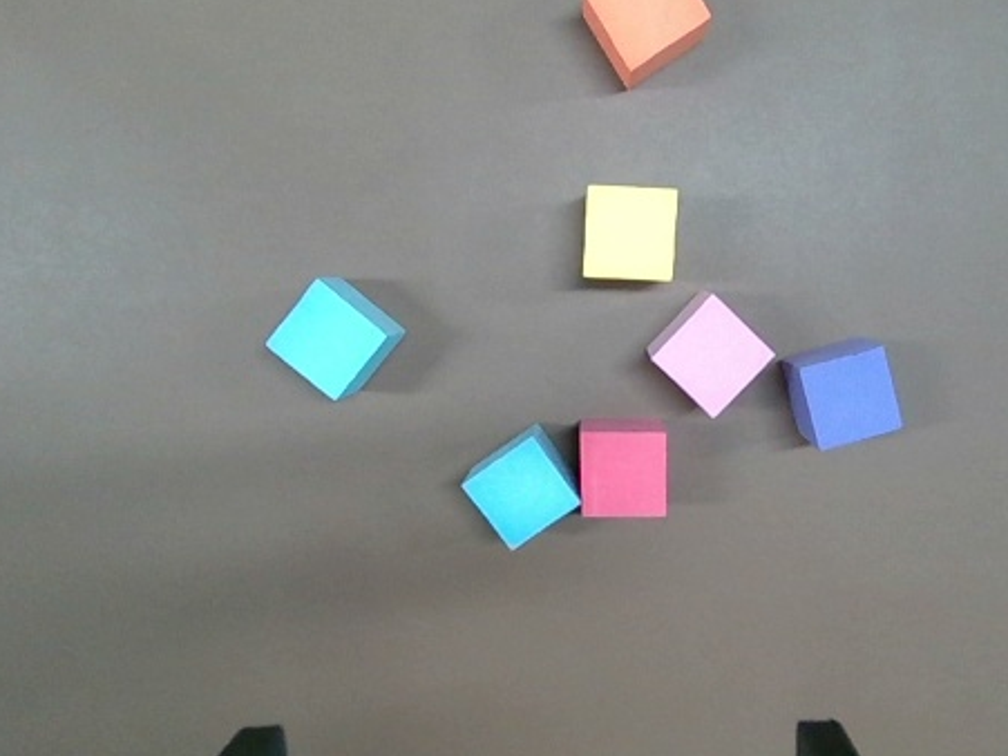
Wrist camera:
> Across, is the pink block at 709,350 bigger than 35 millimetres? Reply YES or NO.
YES
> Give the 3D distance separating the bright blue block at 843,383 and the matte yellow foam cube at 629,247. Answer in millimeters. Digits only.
170
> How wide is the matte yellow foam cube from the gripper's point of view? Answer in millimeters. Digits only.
57
